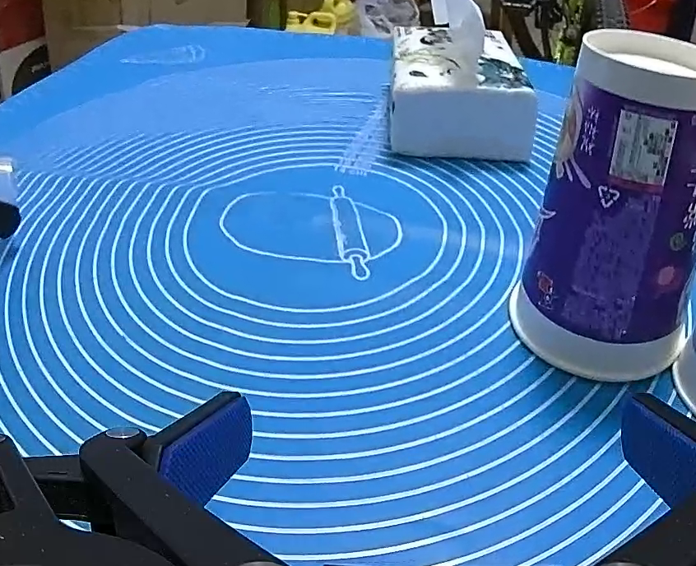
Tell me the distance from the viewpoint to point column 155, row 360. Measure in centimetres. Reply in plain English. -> Point column 155, row 360 is at a depth of 24.6 centimetres.
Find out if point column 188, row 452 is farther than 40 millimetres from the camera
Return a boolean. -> true
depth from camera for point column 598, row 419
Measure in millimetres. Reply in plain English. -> The depth of point column 598, row 419 is 216 millimetres.
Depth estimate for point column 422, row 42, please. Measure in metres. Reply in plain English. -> Point column 422, row 42 sits 0.401 metres from the camera.
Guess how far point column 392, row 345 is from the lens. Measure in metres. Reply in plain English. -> The distance from the camera to point column 392, row 345 is 0.252 metres.
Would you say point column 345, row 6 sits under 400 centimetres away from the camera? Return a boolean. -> true
